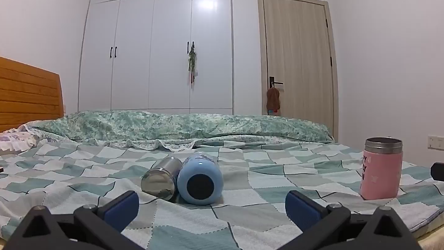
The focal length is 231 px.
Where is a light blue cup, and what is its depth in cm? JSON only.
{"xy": [201, 181], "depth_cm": 38.5}
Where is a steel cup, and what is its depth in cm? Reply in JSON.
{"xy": [162, 178], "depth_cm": 39.5}
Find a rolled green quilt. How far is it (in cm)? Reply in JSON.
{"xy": [183, 124], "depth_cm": 121.5}
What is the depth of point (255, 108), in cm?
236.0
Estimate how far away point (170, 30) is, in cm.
228.8
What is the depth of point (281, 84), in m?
2.357
